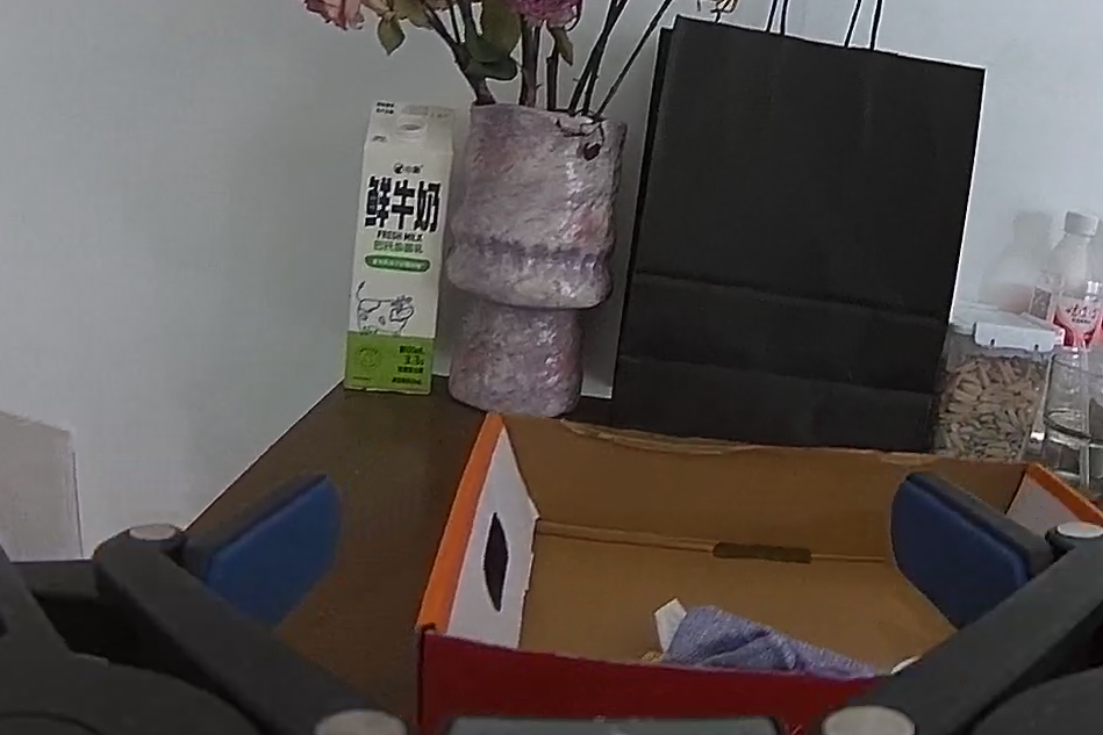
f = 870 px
Operator: If this photo were mirrored side-to-side, on which side of centre would the black paper bag at (808, 178) be: left or right?
Robot: left
Operator: With sorted(objs, key=lambda o: o.x), would the black paper bag at (808, 178) appear after or before a detection at the image's centre column?
Robot: after
